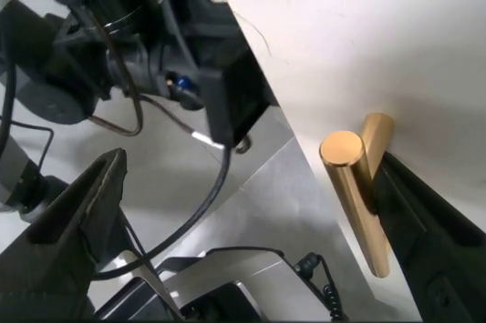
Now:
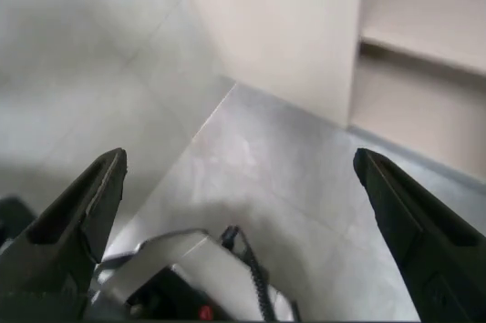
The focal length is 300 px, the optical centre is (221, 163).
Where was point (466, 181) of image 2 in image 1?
out of view
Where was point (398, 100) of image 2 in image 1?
out of view
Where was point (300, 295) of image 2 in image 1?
out of view
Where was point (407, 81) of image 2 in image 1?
out of view
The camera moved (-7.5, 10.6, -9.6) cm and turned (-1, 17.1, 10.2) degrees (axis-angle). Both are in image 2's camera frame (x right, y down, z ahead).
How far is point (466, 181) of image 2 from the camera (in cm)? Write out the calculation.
In image 1: out of view, so can't triangulate
Depth ≈ 67.8 cm
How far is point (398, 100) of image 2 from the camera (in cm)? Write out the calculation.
In image 1: out of view, so can't triangulate
Depth ≈ 70.4 cm
